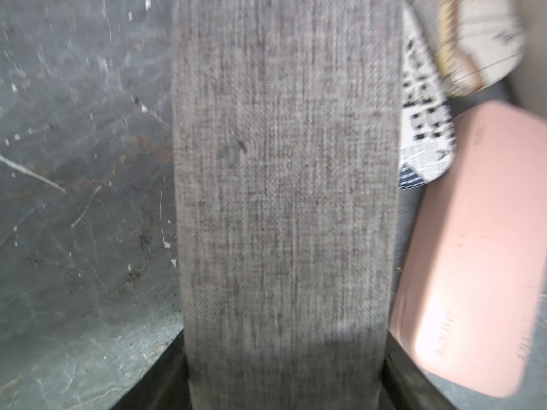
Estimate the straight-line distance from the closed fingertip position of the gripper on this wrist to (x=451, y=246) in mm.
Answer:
111

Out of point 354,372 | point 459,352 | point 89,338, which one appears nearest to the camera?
point 354,372

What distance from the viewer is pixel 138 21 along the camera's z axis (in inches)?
6.81

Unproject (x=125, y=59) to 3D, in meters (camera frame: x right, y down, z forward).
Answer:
(-0.109, -0.102, 0.172)

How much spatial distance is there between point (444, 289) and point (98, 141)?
24.6 cm

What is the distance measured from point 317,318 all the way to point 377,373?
2.2 cm

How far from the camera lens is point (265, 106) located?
55 millimetres

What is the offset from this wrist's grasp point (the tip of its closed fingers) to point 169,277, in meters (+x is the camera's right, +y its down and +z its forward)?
(-0.076, 0.000, 0.067)

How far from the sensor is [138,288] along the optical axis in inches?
6.45

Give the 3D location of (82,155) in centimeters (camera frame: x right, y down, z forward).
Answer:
(-13.6, -3.4, 16.8)

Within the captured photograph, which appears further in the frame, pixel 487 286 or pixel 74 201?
pixel 74 201

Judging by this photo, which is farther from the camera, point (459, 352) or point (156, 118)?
point (156, 118)

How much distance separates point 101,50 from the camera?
0.564ft

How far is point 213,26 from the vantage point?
0.054 meters

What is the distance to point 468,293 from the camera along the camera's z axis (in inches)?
5.20

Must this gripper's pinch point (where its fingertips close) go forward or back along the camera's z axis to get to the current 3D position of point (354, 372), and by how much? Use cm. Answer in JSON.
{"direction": "back", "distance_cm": 3.5}

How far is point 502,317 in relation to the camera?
0.431 feet

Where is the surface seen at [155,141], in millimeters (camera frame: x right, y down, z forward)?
(-85, -44, 169)

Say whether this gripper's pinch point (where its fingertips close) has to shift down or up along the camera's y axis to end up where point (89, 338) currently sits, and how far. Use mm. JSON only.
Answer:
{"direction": "down", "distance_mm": 36}

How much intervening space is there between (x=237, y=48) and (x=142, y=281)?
6.31 inches

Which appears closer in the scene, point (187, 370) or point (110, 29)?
point (187, 370)

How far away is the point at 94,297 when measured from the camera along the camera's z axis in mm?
164

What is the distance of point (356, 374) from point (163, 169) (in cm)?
16.1

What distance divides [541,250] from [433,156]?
0.279ft

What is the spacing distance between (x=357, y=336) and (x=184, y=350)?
4.6 centimetres

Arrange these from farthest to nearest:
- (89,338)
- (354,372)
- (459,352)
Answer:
(89,338)
(459,352)
(354,372)

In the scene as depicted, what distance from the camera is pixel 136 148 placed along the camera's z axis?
0.168m
